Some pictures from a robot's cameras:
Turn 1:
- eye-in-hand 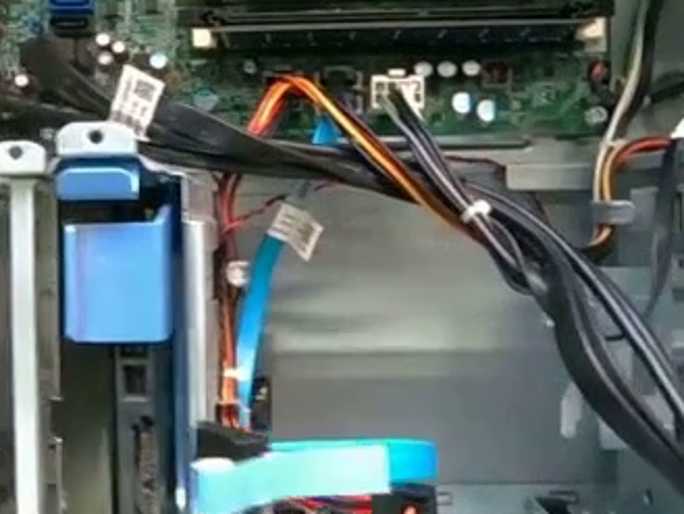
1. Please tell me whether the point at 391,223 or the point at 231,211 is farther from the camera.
The point at 391,223.
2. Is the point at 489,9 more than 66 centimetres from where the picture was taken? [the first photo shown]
No.
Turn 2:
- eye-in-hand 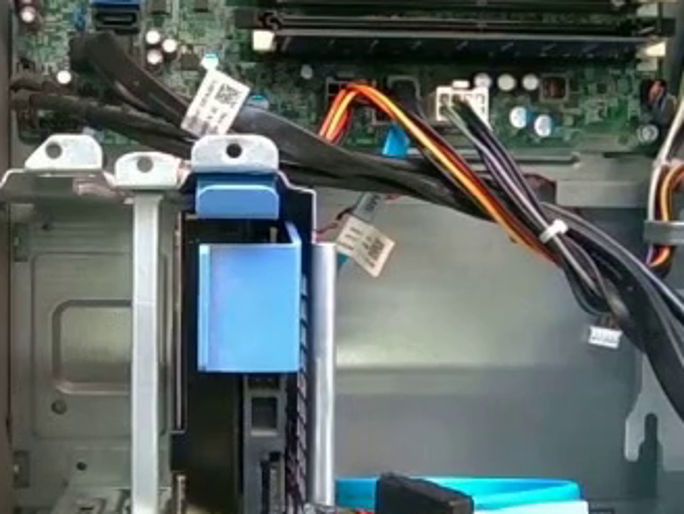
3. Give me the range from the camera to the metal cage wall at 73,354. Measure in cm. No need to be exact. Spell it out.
Thirty-one centimetres.
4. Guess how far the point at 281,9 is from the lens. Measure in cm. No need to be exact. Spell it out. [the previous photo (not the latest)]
Thirty-one centimetres.
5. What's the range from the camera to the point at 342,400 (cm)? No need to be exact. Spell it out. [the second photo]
Thirty-three centimetres.
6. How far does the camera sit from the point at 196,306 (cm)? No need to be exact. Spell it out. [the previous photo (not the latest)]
Nineteen centimetres.
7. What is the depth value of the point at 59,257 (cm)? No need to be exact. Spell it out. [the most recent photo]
Thirty-one centimetres.
